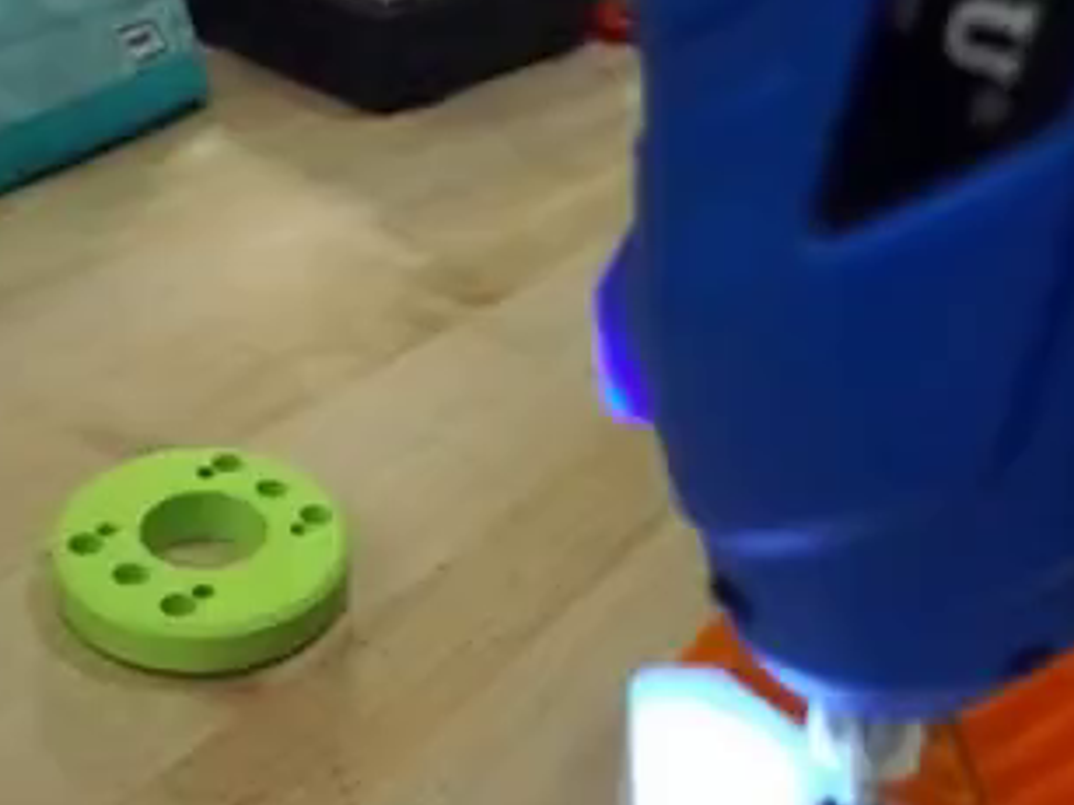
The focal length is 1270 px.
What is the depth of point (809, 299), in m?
0.090
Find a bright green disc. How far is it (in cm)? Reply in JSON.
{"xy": [201, 554], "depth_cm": 40.8}
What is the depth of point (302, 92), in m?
0.720
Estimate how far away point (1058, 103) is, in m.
0.081
